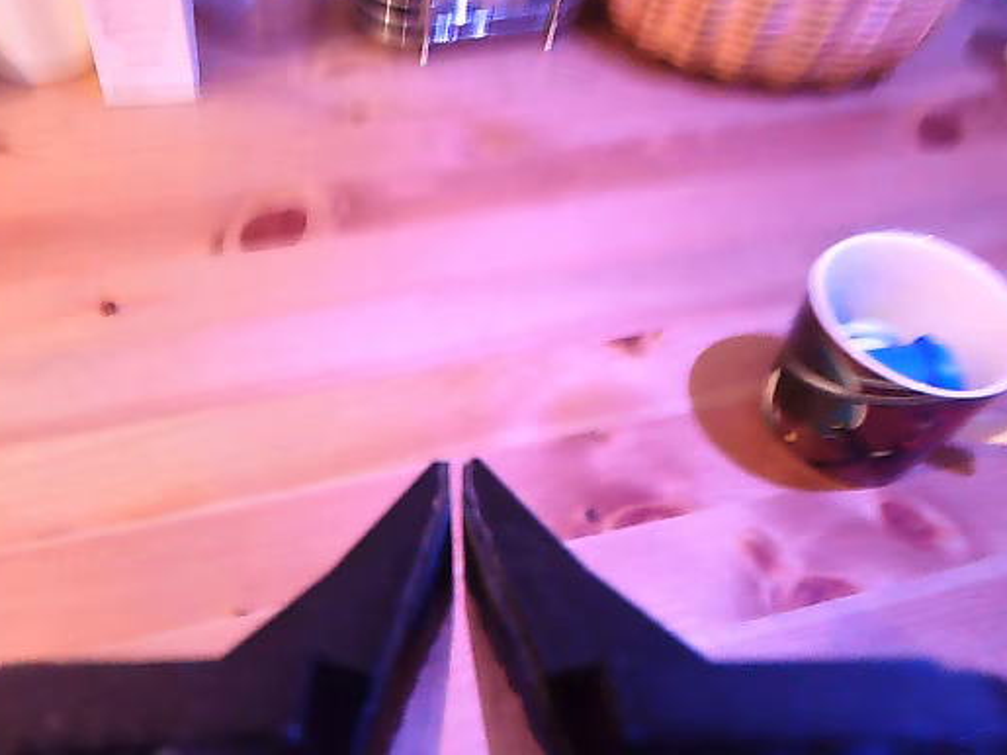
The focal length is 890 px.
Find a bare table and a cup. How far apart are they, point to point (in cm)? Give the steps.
Bare table: pixel (178, 384), depth ≈ 39.8 cm
Cup: pixel (835, 403), depth ≈ 34.8 cm
Offset in the image plane ≈ 26.9 cm
Depth offset = 39.8 − 34.8 = 5.0 cm
Total distance = √(offset in the image plane² + depth offset²) = √(26.9² + 5.0²) = 27.4 cm
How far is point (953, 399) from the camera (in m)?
0.321
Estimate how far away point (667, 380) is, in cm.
41.4
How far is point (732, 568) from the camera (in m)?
0.355
